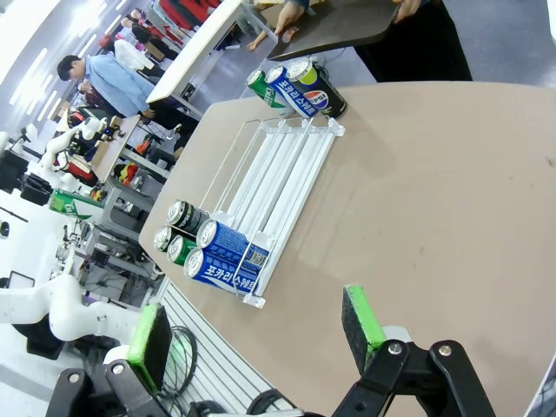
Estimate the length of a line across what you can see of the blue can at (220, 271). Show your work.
Physical span ≈ 5.0 cm
Edge pixels: (215, 286), (226, 259)
Apparent span = √((226 - 215)² + (286 - 259)²) = 29 px
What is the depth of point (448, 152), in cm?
42.9
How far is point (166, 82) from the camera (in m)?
2.006
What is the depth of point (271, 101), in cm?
72.0
